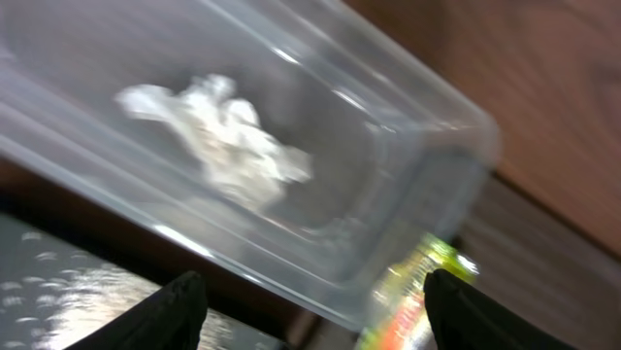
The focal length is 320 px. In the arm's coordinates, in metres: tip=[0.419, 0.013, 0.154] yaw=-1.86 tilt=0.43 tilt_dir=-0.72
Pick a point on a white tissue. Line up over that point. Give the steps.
White tissue: at (253, 164)
Where the gripper would land: (273, 205)
Error right in the image ≈ -0.016 m
Error up in the image ≈ 0.032 m
Image right, in the arm's axes = (cos(yaw), sin(yaw)) = (cos(-1.86), sin(-1.86)) = (-0.285, -0.958)
Image up, in the arm's axes = (-sin(yaw), cos(yaw)) = (0.958, -0.285)
Move = error right * image right + error up * image up = -0.016 * (-0.285, -0.958) + 0.032 * (0.958, -0.285) = (0.035, 0.006) m
Goal = tip + move = (0.419, 0.013) + (0.035, 0.006) = (0.454, 0.019) m
Distance to move = sqrt(0.035^2 + 0.006^2) = 0.036 m
Lined up before moving (within 0.02 m)? 0.036 >= 0.02, so no
